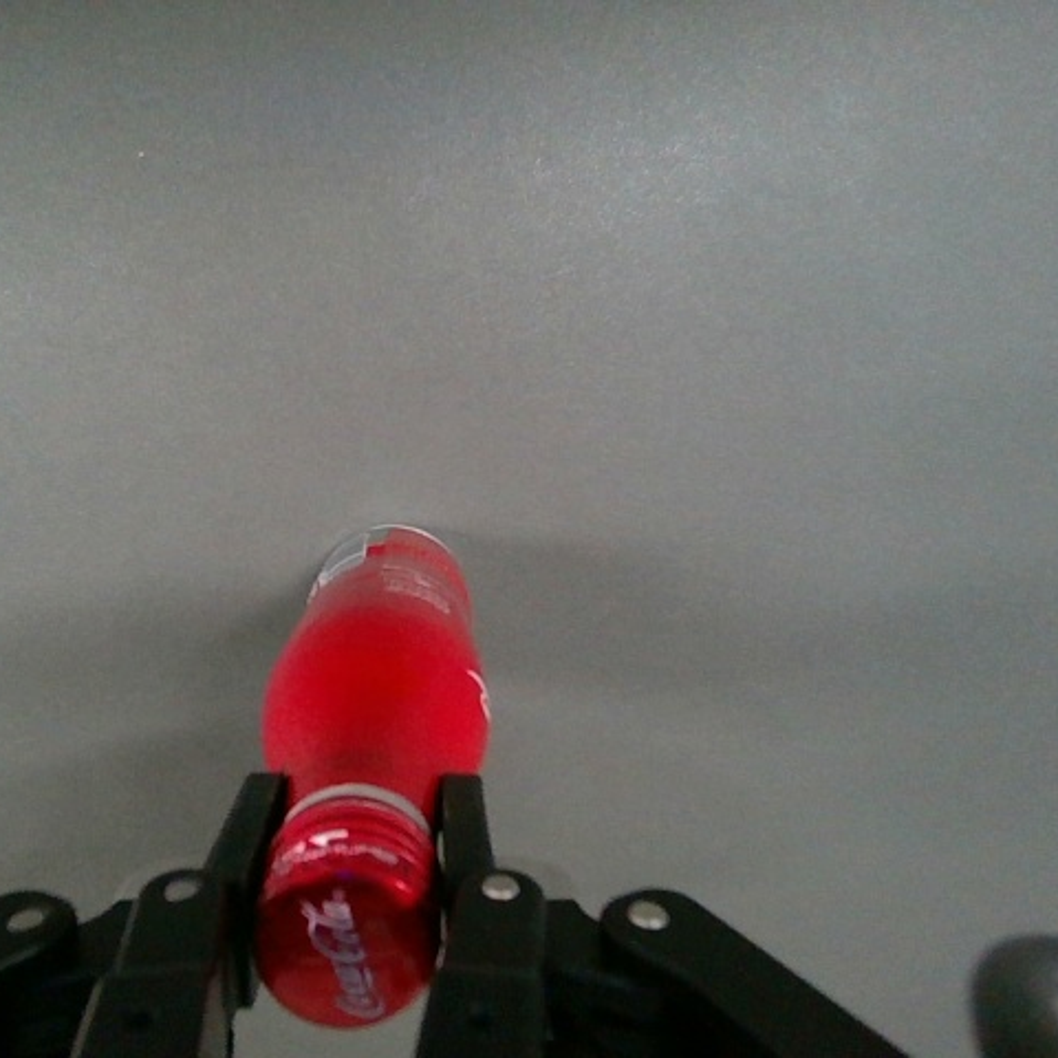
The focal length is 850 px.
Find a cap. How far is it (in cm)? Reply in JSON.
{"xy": [347, 909], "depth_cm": 10.9}
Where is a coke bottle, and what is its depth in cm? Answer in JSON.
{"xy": [378, 695], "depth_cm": 15.4}
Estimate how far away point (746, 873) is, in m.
0.31
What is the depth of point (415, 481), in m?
0.28
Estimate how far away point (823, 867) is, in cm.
30.8
